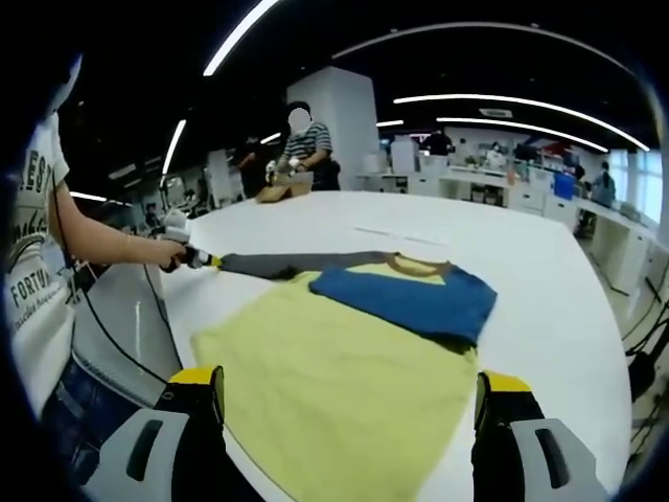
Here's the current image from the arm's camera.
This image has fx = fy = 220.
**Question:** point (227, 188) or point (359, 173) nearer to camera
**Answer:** Point (359, 173).

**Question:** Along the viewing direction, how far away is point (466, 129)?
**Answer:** 4.35 m.

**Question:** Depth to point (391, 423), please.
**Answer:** 0.17 m.

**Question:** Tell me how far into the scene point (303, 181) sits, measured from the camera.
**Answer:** 1.60 m.

